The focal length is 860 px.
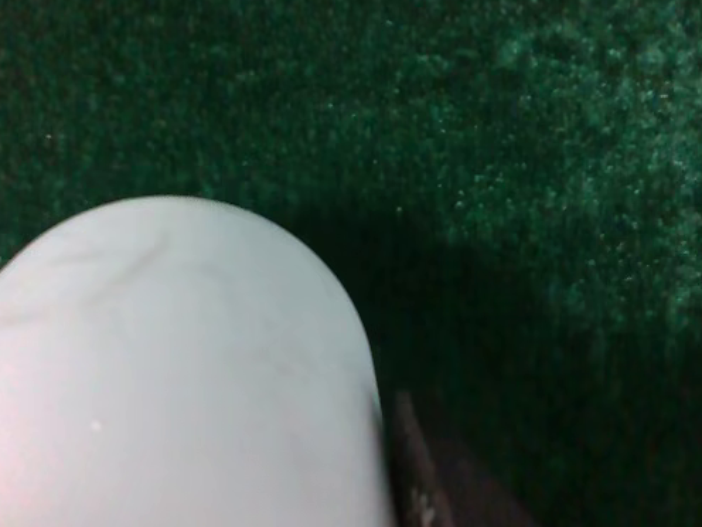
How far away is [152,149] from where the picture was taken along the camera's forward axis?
7.69 inches

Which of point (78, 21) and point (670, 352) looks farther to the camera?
point (670, 352)

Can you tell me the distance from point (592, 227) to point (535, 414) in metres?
0.05

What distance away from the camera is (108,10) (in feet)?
0.63

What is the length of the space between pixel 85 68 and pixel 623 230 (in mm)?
133

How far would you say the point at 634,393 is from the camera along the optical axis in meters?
0.22

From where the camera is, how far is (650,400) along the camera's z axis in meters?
0.22

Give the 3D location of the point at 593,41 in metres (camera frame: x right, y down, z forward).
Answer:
(0.058, -0.053, 0.208)

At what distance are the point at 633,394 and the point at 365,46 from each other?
10.8 cm

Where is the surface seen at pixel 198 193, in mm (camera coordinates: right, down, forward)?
(-35, -16, 197)

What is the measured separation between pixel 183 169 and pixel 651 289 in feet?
0.39

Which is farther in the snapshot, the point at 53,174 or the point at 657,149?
the point at 657,149

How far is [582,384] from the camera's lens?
215mm

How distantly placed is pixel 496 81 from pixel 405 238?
43 millimetres

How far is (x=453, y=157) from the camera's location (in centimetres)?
20.6

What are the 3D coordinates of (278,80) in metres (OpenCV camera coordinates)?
(-0.017, -0.042, 0.198)

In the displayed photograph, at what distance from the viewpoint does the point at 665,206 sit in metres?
0.21

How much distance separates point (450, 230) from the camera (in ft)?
0.68

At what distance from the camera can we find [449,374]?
0.688ft

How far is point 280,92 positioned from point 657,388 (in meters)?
0.12
